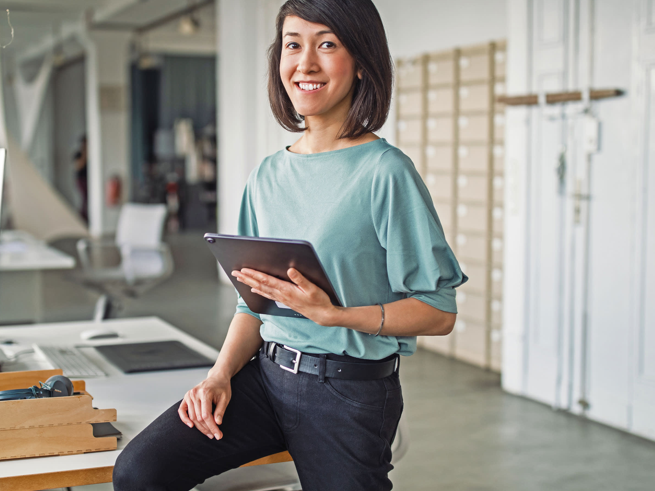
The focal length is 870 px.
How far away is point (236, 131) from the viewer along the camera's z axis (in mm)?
8569

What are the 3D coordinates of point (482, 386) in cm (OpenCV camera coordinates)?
(87, 79, 494)

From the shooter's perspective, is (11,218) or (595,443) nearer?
(595,443)

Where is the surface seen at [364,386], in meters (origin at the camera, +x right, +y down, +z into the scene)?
(0.06, 0.24, 1.49)

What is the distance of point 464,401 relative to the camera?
4.60m

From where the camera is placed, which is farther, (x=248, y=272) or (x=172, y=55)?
(x=172, y=55)

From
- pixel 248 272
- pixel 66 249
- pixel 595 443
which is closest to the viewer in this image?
pixel 248 272

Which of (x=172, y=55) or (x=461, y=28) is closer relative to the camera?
(x=461, y=28)

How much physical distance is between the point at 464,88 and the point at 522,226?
1.19 meters

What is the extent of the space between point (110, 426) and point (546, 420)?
307 centimetres

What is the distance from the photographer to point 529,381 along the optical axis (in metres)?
4.69

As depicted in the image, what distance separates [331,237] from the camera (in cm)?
150

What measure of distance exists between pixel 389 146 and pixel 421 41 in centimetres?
457

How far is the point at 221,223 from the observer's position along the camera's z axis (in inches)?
362

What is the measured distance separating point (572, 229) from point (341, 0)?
313cm

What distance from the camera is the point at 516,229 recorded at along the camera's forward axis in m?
4.73

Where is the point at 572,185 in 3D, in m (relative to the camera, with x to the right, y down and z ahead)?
(1.21, -0.29, 4.37)

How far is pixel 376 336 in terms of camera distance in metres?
1.51

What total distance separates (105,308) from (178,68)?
1227 centimetres

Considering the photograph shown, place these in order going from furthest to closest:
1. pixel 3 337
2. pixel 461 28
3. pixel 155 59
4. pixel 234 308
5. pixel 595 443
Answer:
pixel 155 59
pixel 234 308
pixel 461 28
pixel 595 443
pixel 3 337

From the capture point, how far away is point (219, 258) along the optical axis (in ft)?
5.06

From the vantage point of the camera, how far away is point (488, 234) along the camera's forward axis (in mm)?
5361

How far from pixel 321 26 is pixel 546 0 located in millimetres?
3226
